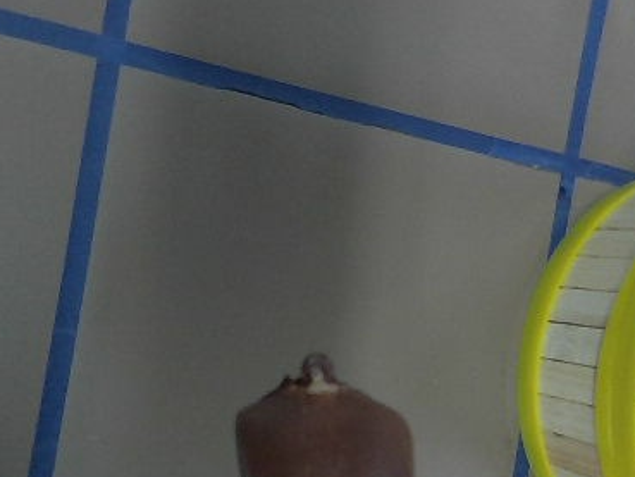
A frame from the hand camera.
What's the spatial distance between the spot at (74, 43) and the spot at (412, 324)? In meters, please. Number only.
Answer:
0.200
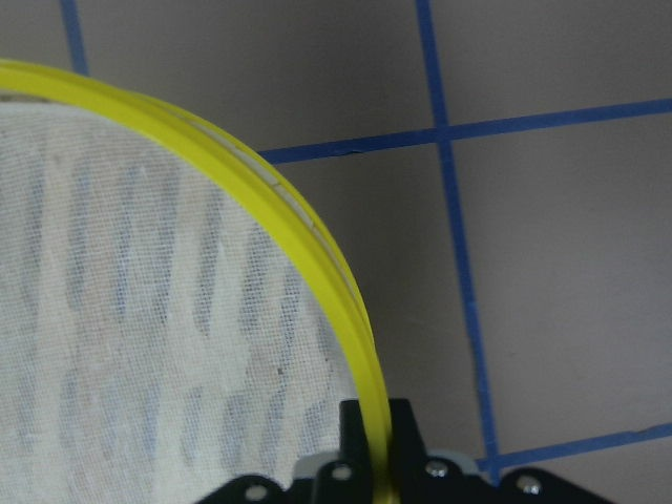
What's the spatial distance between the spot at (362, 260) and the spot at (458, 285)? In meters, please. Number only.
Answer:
0.070
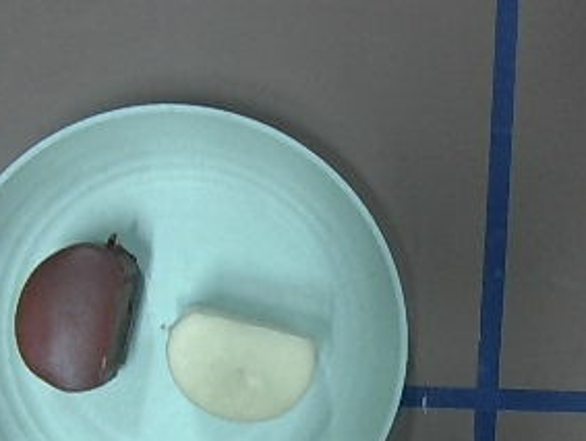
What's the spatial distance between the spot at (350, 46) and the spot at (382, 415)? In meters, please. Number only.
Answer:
0.163
